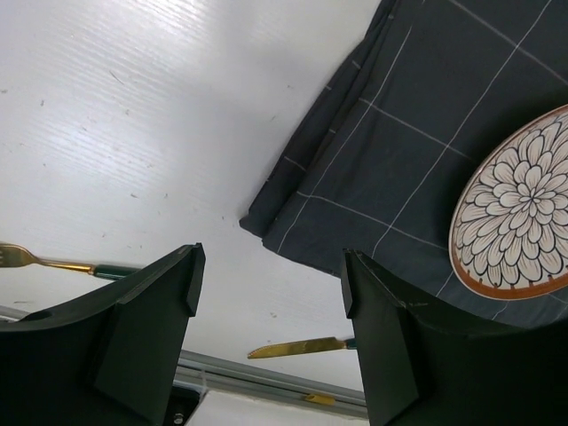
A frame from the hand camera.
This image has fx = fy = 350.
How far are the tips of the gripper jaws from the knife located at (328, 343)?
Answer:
298 mm from the fingertips.
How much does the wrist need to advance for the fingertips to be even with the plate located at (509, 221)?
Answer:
136 mm along the approach axis.
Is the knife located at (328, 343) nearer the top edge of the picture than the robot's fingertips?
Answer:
No.
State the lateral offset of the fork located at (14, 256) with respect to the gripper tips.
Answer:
Best guess: 230 mm left.
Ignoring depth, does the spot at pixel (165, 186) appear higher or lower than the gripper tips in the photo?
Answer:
In the photo, the spot at pixel (165, 186) appears higher than the gripper tips.
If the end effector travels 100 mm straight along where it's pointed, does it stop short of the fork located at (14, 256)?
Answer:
No
